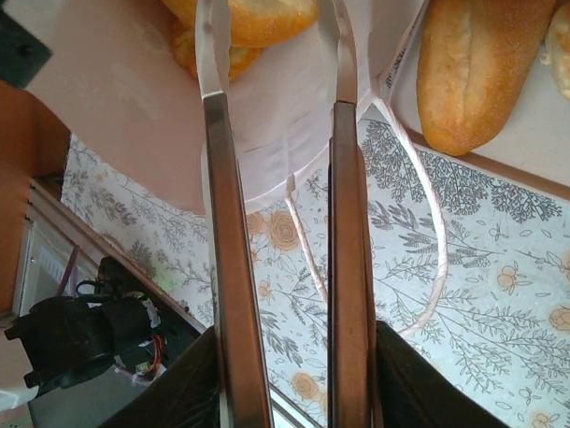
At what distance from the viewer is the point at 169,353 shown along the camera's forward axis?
0.45 metres

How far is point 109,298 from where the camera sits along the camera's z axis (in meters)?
0.46

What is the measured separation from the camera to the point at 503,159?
9.94 inches

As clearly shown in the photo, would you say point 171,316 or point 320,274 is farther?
point 171,316

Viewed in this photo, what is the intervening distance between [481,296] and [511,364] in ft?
0.18

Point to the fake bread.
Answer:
[260,14]

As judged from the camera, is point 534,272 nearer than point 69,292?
Yes

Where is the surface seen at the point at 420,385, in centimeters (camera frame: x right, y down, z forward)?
(2.3, 2.9, 6.0)

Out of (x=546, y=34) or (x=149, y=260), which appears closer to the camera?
(x=546, y=34)

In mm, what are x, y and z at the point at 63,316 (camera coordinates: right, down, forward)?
(-222, 102, 361)

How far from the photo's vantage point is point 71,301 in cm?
37.8

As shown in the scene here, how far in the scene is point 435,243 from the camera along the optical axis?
286mm

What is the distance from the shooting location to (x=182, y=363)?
70mm

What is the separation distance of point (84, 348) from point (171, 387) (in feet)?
1.18

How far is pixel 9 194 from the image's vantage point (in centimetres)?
58.5

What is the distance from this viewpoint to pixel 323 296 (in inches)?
13.45

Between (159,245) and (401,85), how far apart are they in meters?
0.33
